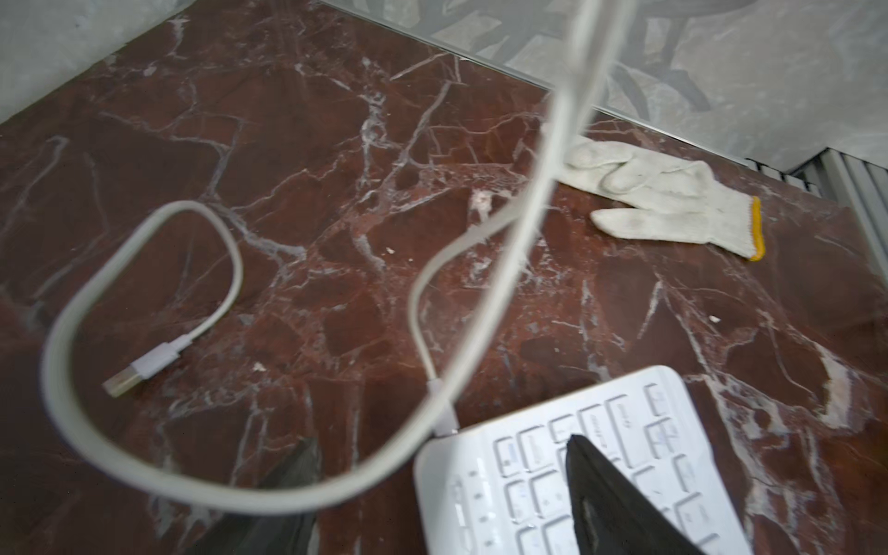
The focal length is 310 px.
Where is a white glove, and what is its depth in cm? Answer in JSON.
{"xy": [692, 211], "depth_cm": 27.6}
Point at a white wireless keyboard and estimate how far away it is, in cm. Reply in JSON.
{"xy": [488, 475], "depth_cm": 13.3}
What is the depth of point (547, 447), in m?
0.143
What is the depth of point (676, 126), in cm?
41.0
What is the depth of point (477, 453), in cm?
13.6
